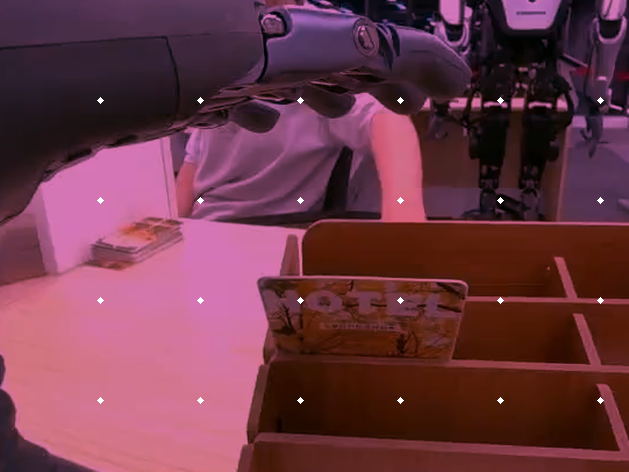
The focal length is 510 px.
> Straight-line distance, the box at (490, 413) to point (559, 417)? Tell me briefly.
Somewhere around 2.1 cm.
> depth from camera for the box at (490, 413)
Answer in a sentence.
Its depth is about 15.7 cm.
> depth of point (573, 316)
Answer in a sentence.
I'd say 17.1 cm.
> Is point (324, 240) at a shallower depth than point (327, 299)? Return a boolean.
False
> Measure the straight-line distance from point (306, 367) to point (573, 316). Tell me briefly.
Approximately 9.4 cm.
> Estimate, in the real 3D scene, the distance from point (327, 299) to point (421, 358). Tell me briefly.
Somewhere around 4.0 cm.
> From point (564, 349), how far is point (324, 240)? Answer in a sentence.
I'd say 9.8 cm.
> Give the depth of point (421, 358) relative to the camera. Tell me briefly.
Close to 15.8 cm.
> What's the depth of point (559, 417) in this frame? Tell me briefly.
15.5 cm from the camera.
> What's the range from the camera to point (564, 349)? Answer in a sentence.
It's 17.7 cm away.
